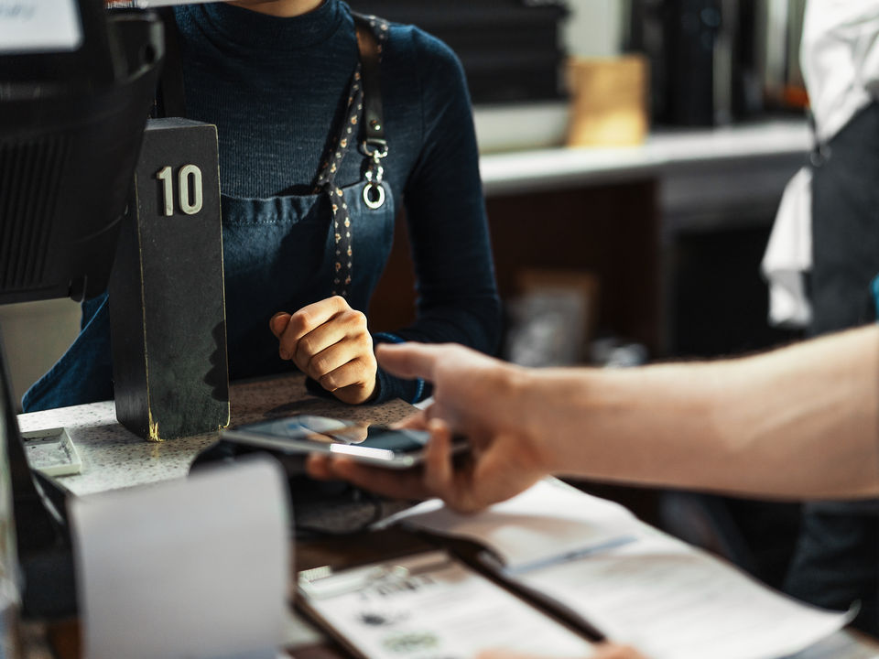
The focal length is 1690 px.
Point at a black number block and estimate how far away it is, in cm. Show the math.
Pixel: (172, 288)
Endpoints: (164, 439), (175, 118)
Span in pixels = sqrt((175 - 164)^2 + (439 - 118)^2) = 321 px
True span: about 25.7 cm
Distance = focal length * true span / span in pixels = 1690 * 25.7 / 321 = 135.3 cm
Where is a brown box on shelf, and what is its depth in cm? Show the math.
Pixel: (608, 102)
Endpoints: (600, 145), (616, 58)
Span in pixels = sqrt((616 - 600)^2 + (145 - 58)^2) = 88 px
True span: about 14.9 cm
Distance = focal length * true span / span in pixels = 1690 * 14.9 / 88 = 286.1 cm
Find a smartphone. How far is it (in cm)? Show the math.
Pixel: (339, 439)
Endpoints: (222, 430), (463, 448)
Span in pixels = sqrt((463 - 222)^2 + (448 - 430)^2) = 242 px
True span: about 17.0 cm
Distance = focal length * true span / span in pixels = 1690 * 17.0 / 242 = 118.7 cm
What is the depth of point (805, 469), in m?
1.127
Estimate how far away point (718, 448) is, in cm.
112.6
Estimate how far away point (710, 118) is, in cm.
299.2
